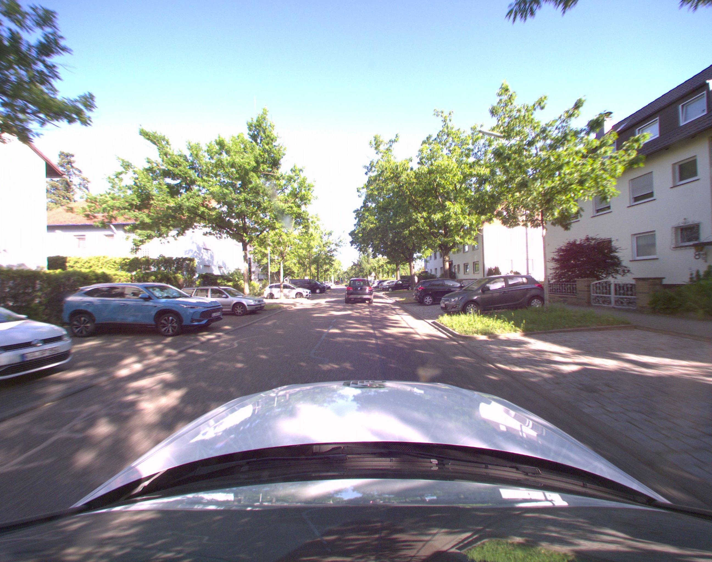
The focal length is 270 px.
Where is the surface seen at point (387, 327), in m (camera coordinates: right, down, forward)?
(0.83, 1.52, 8.49)

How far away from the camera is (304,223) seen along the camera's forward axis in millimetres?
18231

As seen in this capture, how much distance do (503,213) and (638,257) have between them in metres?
9.67

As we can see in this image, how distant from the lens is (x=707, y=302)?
22.3 feet

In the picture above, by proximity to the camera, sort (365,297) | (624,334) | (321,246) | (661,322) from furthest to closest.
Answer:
(321,246)
(365,297)
(661,322)
(624,334)

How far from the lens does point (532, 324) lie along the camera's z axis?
23.1 ft

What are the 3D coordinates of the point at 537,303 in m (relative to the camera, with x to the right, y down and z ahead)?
(5.68, 0.78, 8.58)

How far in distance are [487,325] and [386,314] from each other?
529 centimetres

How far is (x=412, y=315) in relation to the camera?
11423 millimetres

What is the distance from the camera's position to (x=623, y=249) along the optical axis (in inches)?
554

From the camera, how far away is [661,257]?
1230cm

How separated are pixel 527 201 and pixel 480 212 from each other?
2.06 metres

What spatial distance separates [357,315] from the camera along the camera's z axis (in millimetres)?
11282

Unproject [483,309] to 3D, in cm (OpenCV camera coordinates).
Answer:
(463, 111, 1007)

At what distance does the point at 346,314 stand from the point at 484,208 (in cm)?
666

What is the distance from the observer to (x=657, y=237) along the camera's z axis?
1242 centimetres

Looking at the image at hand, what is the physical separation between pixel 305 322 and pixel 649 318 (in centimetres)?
1018

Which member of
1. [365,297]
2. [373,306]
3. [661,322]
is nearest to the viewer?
[661,322]

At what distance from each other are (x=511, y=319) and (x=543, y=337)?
1.50 meters

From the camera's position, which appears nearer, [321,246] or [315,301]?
[315,301]

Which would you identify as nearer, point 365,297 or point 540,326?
point 540,326

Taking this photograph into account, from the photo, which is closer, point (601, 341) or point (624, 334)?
point (601, 341)

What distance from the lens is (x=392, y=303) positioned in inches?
684
